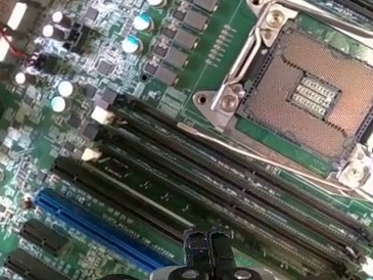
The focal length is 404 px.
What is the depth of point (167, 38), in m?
0.207
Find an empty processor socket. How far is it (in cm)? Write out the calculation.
Position in the image: (317, 100)
Edges: (257, 66), (369, 123)
Span in pixels = √((369 - 257)² + (123 - 66)²) = 126 px
Physical span ≈ 6.0 cm
Depth = focal length × physical span / span in pixels = 404 × 6.0 / 126 = 19.2 cm
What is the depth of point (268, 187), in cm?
20.4
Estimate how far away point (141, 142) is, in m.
0.210
